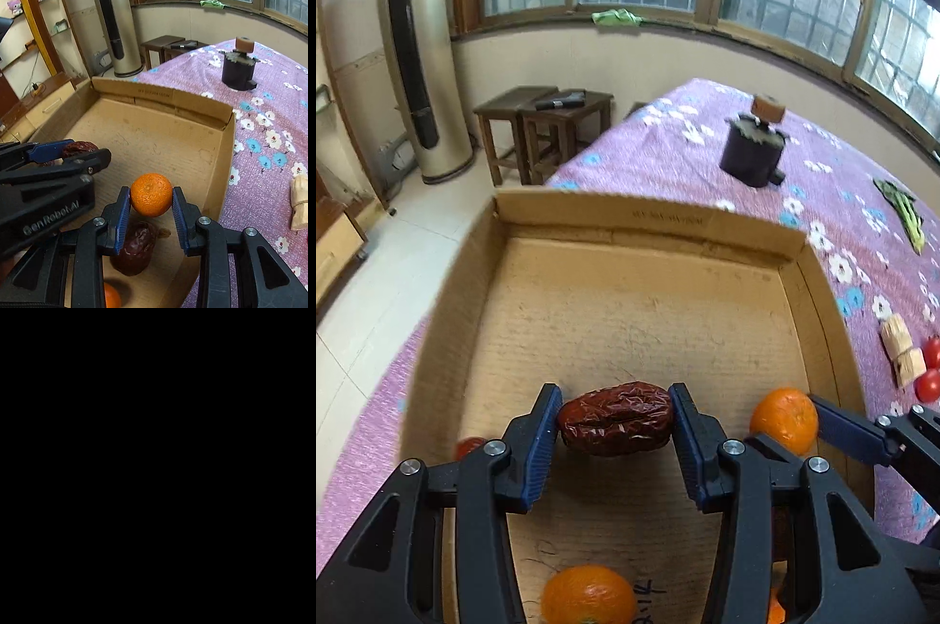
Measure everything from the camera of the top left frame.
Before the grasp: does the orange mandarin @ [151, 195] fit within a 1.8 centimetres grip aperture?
No
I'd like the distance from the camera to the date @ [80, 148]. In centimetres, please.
13.8 centimetres
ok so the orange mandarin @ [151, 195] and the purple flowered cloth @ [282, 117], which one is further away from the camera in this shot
The purple flowered cloth
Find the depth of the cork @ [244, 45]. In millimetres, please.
179 millimetres
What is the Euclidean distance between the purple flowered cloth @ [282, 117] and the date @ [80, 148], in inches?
10.7 inches
